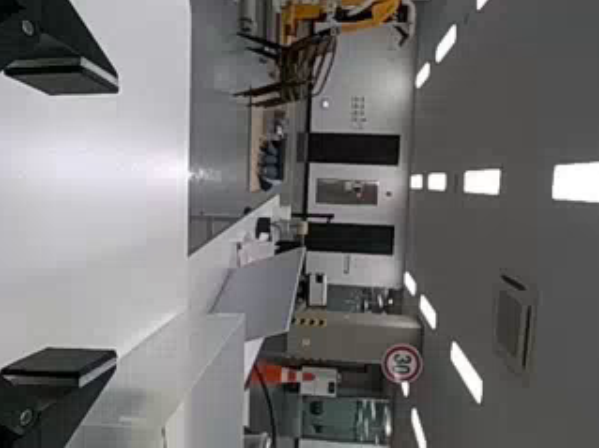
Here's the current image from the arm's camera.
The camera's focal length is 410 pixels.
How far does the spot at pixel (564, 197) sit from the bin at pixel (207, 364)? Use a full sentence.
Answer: The estimated distance from the spot at pixel (564, 197) to the bin at pixel (207, 364) is 3.46 metres.
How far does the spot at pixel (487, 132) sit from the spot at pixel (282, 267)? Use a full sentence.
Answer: The estimated distance from the spot at pixel (487, 132) to the spot at pixel (282, 267) is 4.73 metres.
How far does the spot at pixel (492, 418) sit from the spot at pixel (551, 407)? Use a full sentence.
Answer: The estimated distance from the spot at pixel (492, 418) to the spot at pixel (551, 407) is 1.30 metres.
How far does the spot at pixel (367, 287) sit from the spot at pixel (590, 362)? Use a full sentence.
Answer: The estimated distance from the spot at pixel (367, 287) to the spot at pixel (590, 362) is 8.14 metres.
